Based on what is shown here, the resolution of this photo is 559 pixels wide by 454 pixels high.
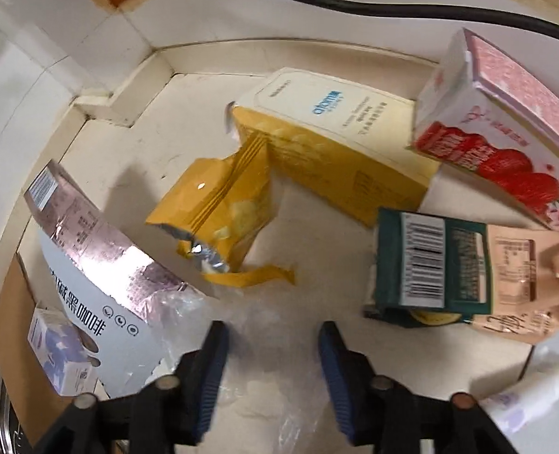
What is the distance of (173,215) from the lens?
0.418 ft

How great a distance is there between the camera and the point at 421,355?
4.61 inches

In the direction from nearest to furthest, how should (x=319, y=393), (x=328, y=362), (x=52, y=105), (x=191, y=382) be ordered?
(x=191, y=382) → (x=328, y=362) → (x=319, y=393) → (x=52, y=105)

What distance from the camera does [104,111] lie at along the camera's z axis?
0.899 feet

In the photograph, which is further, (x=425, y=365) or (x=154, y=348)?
(x=154, y=348)

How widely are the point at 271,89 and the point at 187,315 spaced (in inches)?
5.33

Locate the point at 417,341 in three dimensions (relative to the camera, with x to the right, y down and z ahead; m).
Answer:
(0.069, 0.055, 0.120)

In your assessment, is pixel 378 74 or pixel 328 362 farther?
pixel 378 74

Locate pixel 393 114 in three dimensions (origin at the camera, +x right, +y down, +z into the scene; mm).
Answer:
(58, -58, 129)

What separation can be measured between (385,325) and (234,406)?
0.094m

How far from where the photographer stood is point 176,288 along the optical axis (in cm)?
14.1

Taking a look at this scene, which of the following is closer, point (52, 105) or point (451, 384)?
point (451, 384)

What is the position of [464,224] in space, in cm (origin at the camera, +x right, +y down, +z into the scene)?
(7.3, -0.3, 9.5)

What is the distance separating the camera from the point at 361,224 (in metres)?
0.153

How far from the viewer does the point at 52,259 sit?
13.0cm

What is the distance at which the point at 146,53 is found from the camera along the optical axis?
0.255 meters

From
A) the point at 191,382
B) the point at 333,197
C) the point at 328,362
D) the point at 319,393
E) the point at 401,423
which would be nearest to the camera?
the point at 401,423

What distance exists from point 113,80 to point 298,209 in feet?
0.842

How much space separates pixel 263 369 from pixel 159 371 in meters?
0.067

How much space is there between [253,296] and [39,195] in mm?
150

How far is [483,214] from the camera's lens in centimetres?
13.1

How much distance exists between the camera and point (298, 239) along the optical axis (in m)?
0.161

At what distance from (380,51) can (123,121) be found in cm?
26.9
